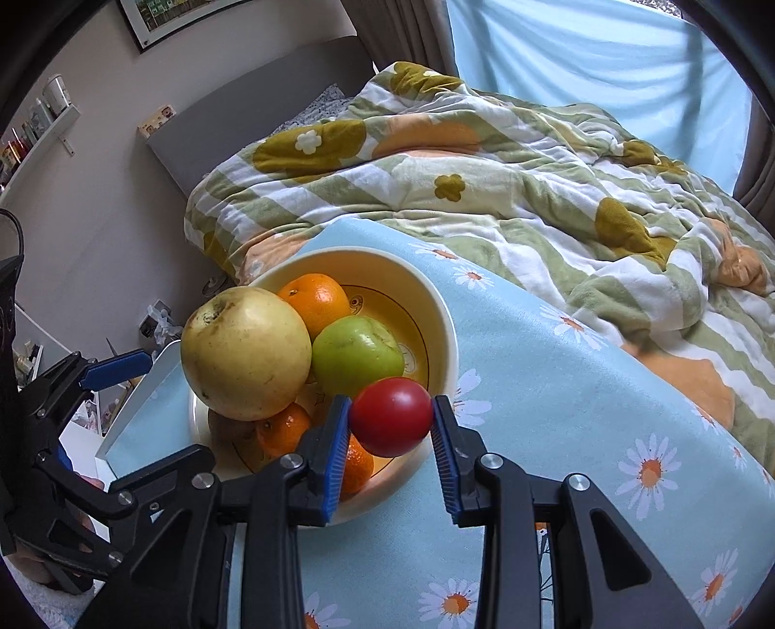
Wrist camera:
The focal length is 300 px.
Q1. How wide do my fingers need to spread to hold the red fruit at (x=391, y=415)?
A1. 1.2 inches

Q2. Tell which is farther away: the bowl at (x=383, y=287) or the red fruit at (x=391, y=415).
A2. The bowl

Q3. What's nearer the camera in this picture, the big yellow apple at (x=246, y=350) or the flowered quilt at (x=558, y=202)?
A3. The big yellow apple

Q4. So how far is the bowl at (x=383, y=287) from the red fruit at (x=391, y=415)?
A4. 5.2 inches

